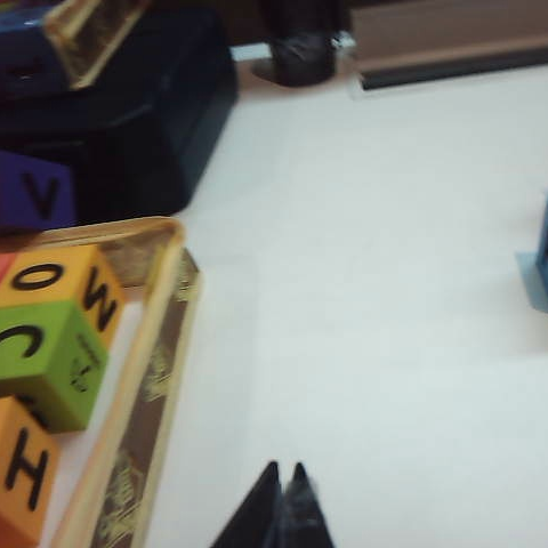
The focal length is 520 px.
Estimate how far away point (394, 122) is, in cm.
50.8
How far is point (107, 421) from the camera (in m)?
0.230
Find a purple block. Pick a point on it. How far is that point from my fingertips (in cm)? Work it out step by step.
Where the fingertips would meet: pixel (284, 483), depth ~ 9.5 cm
Purple block: pixel (11, 193), depth ~ 33.3 cm
Ahead = object depth - fingertip depth = 33.3 - 9.5 = 23.8 cm
Right of the fingertips ~ -19.7 cm
Down from the fingertips ~ -9.0 cm
Straight-line distance = sqrt(ahead**2 + right**2 + down**2) = sqrt(23.8**2 + (-19.7)**2 + (-9.0)**2) = 32.2 cm
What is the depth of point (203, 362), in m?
0.312
